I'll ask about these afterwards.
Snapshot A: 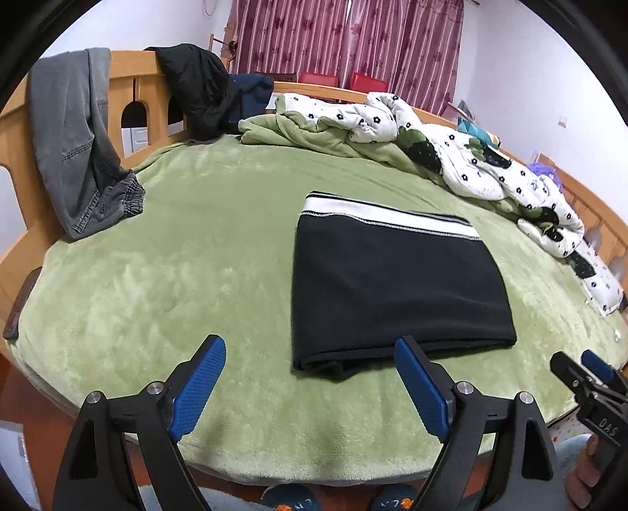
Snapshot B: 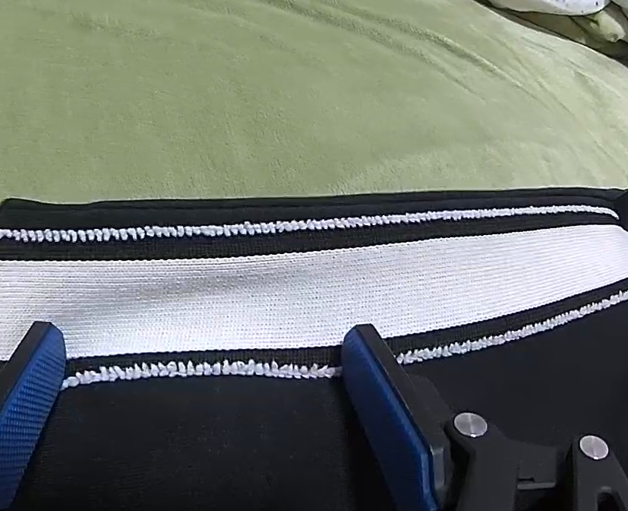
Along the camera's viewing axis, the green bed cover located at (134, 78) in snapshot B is 22.7 centimetres out.
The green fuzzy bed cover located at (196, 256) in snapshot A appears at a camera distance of 30.7 centimetres.
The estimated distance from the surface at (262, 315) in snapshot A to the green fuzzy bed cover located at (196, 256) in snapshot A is 13.8 centimetres.
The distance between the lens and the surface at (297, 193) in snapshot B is 20.2 centimetres.
